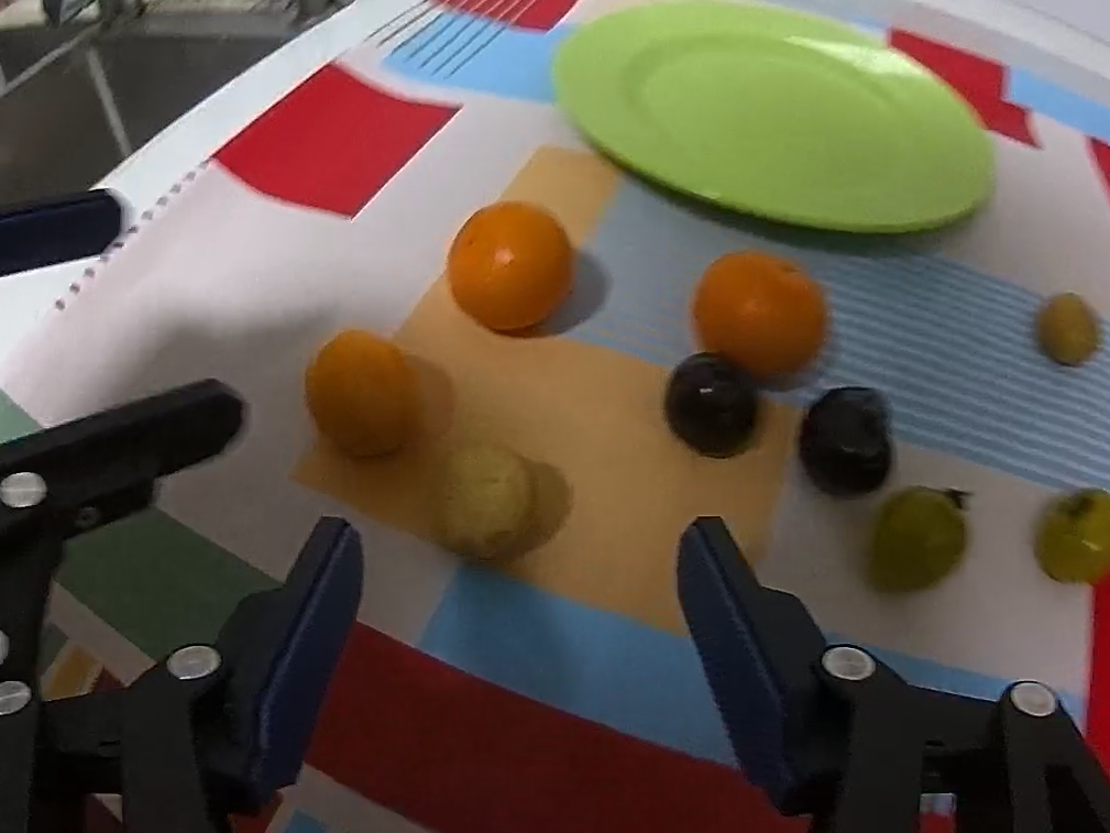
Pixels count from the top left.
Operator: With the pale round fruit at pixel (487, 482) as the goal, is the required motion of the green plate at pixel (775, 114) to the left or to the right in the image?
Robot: left
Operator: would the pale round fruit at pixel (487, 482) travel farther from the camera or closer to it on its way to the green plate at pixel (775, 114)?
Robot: farther
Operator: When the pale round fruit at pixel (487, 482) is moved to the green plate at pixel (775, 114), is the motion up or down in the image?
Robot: up
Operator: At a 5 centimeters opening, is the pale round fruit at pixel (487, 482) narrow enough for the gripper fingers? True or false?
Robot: true
